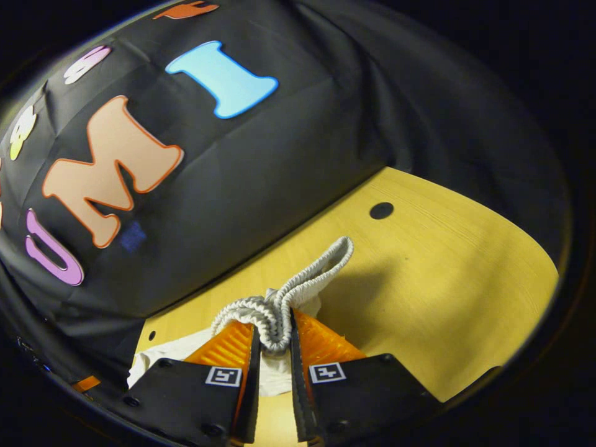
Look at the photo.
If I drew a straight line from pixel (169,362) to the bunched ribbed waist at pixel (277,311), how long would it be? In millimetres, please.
About 82 millimetres, straight-line.
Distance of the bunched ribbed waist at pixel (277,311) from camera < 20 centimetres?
Yep
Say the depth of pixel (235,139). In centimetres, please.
It's 40.7 centimetres away.
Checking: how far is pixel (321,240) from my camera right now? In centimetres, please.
Somewhere near 46.8 centimetres.
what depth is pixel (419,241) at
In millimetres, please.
That's 322 millimetres.
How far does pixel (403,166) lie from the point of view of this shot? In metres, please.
Maybe 0.594 metres.
